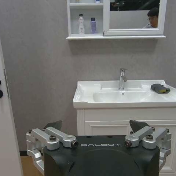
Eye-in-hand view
Question: Work out how long the towel seen at (159, 88) is. Reply in plain English.
Answer: I'd say 6.0 in.

Question: Let me know the depth of the towel seen at (159, 88). Reply in plain English.
Answer: Maybe 46.6 in.

